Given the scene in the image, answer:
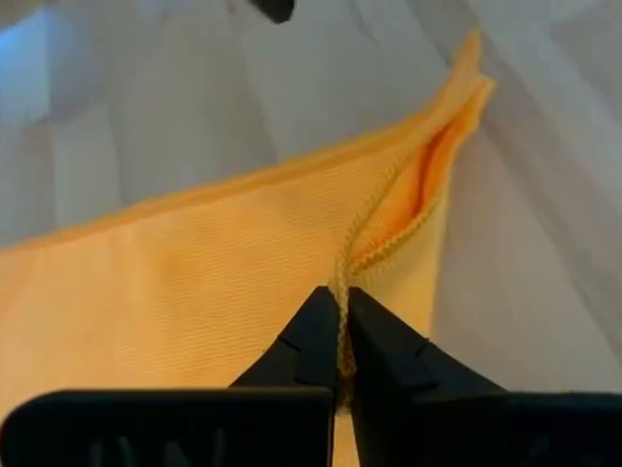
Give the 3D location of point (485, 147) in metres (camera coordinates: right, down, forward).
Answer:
(0.079, -0.039, 0.191)

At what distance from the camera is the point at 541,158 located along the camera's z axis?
0.181 meters

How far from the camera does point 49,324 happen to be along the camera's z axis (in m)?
0.230

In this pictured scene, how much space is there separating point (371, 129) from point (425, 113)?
2.7 cm

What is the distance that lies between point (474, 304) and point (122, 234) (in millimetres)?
186

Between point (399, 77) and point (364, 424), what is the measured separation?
0.594ft

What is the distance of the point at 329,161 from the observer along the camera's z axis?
0.209 metres

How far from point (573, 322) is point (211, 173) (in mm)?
183

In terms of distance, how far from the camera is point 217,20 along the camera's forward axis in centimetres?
27.3

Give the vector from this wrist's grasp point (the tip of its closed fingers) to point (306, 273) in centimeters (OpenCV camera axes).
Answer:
(-1.1, -0.2, 8.3)

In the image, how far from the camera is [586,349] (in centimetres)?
15.3

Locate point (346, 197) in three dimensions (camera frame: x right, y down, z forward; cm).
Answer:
(1.7, -1.7, 19.9)

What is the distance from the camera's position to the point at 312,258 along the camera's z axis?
0.636ft

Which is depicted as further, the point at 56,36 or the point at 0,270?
the point at 56,36

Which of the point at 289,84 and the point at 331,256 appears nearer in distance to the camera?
the point at 331,256

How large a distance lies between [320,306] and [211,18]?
25.1cm

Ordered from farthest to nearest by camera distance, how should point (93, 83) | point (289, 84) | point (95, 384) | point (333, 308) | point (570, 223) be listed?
point (93, 83) → point (289, 84) → point (95, 384) → point (570, 223) → point (333, 308)

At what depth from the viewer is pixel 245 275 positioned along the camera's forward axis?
20.2cm

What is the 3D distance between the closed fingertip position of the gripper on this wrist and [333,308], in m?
0.020

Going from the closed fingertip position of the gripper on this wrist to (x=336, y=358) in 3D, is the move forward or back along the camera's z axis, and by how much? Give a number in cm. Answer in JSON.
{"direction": "back", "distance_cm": 4.0}

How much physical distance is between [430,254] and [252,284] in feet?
0.272

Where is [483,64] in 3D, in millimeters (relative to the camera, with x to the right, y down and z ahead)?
(84, -82, 205)

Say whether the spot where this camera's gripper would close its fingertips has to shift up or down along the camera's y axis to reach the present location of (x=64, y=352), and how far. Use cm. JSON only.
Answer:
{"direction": "down", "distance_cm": 4.3}

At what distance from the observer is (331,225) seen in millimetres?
197

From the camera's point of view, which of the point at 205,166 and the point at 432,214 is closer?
the point at 432,214

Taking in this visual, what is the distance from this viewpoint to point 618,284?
0.514ft

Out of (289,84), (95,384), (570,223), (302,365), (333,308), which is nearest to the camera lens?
(302,365)
